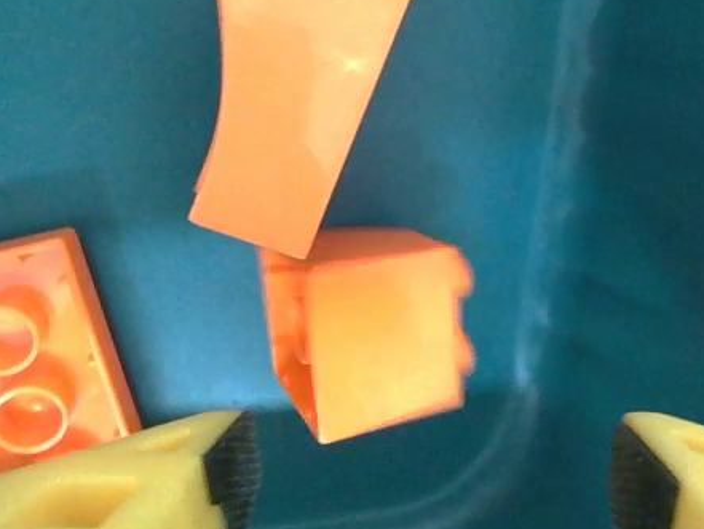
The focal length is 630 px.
Q: For someone opposite the camera, to bring the square orange lego @ <377, 336> closer to the oblong orange lego @ <18, 360>, should I say move it to your left or right?
A: Right
Q: In a swap of the oblong orange lego @ <18, 360> and the square orange lego @ <377, 336>, is the oblong orange lego @ <18, 360>'s trip across the image toward the left or right?
A: Right
